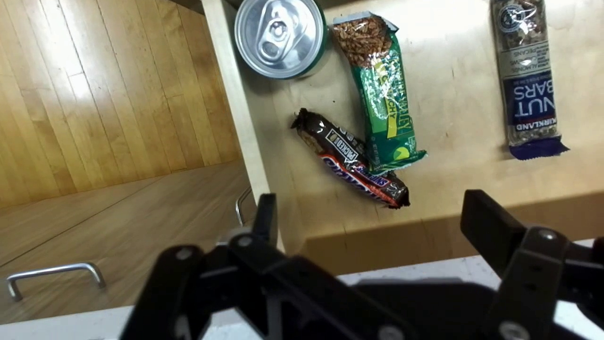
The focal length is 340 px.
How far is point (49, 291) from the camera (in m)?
0.374
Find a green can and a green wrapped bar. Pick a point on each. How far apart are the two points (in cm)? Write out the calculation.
Green can: pixel (279, 35), depth ≈ 20.8 cm
Green wrapped bar: pixel (389, 109), depth ≈ 28.1 cm
Gap in the image plane ≈ 9.0 cm
Depth gap = 28.1 - 20.8 = 7.3 cm
Distance = √(gap in the image plane² + depth gap²) = √(9.0² + 7.3²) = 11.6 cm
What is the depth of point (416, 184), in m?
0.327
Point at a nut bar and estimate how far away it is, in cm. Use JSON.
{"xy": [529, 85], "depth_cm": 27.8}
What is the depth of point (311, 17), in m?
0.204
